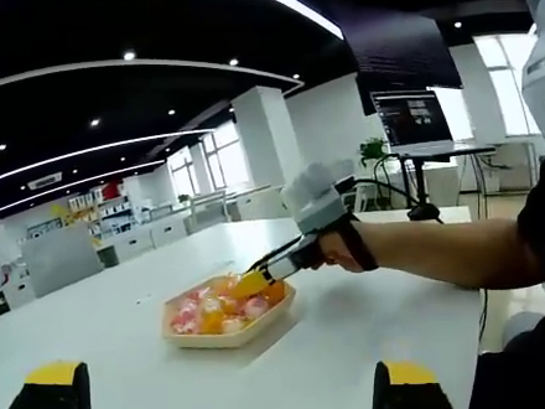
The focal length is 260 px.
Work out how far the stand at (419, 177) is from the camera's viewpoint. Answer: ~0.98 m
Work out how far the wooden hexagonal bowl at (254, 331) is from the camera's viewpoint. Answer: ~0.29 m
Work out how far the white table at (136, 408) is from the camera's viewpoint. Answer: ~0.19 m
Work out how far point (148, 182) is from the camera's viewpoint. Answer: ~5.49 m
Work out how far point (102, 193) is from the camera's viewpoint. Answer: ~5.20 m
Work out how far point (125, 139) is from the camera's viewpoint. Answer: ~4.75 m
